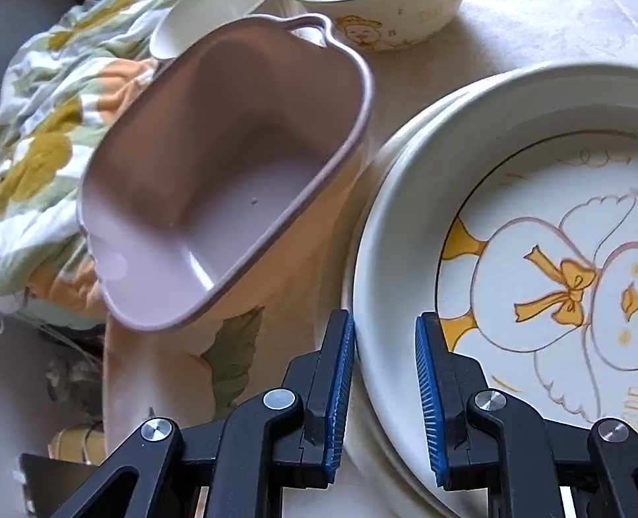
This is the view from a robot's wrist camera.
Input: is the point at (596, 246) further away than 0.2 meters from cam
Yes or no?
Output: No.
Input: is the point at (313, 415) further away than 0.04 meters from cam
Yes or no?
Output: Yes.
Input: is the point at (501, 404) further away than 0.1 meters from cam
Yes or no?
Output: No.
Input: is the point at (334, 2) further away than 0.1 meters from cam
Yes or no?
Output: Yes.
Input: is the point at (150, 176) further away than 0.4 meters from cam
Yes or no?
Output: No.
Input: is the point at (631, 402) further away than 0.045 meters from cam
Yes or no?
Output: Yes.
